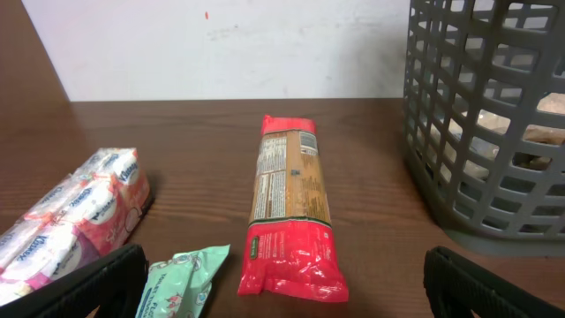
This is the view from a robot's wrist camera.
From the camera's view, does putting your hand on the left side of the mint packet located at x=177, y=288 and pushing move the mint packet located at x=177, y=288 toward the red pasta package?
yes

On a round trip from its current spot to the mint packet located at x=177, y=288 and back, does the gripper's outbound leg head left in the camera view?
yes

